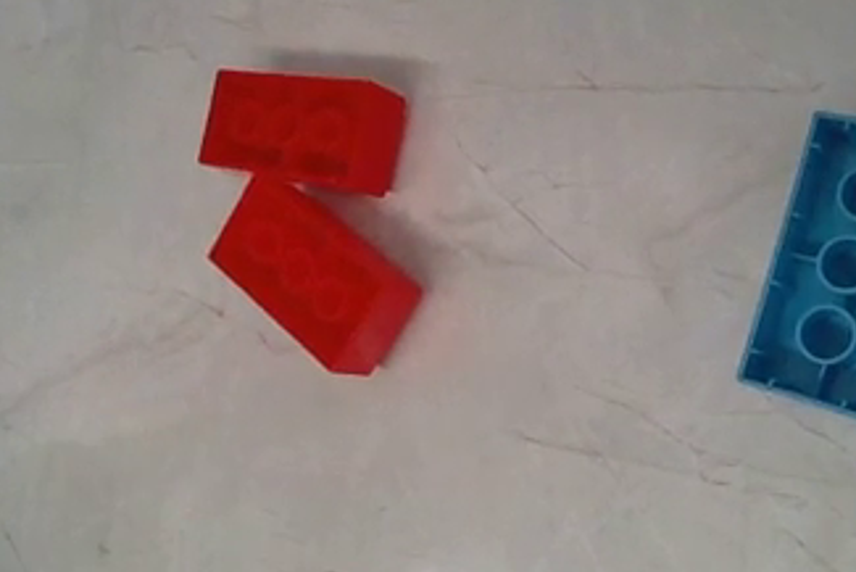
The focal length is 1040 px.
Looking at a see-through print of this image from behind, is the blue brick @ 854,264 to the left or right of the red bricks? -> Left
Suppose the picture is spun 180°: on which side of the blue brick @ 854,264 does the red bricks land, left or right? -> Right
